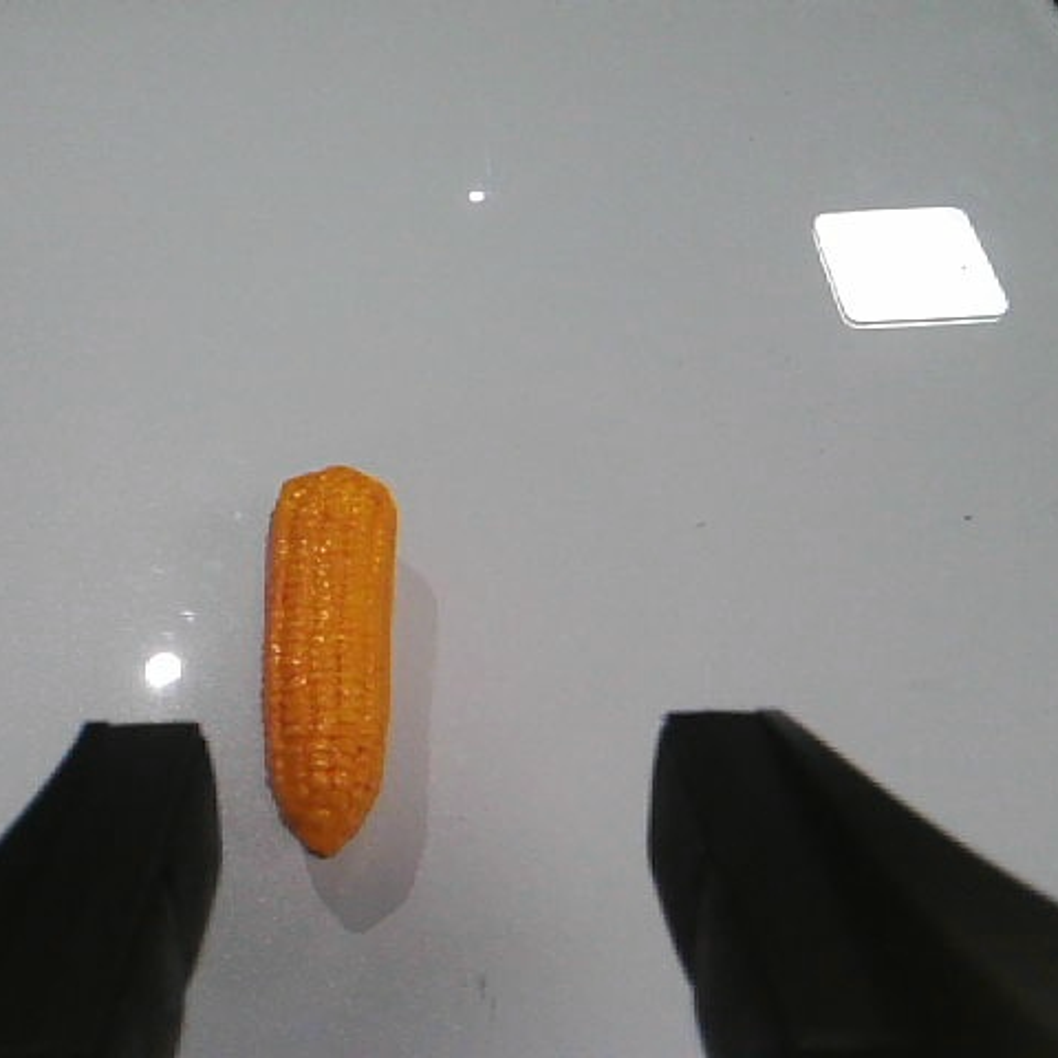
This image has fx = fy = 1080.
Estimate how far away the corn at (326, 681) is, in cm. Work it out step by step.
Physical span ~ 13.2 cm
Opposite edges: (320, 854), (334, 468)
Span in pixels = sqrt((334 - 320)**2 + (854 - 468)**2) = 386 px
Depth = focal length * physical span / span in pixels = 1080 * 13.2 / 386 = 36.9 cm
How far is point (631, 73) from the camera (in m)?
0.597
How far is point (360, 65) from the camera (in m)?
0.615
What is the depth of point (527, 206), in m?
0.534
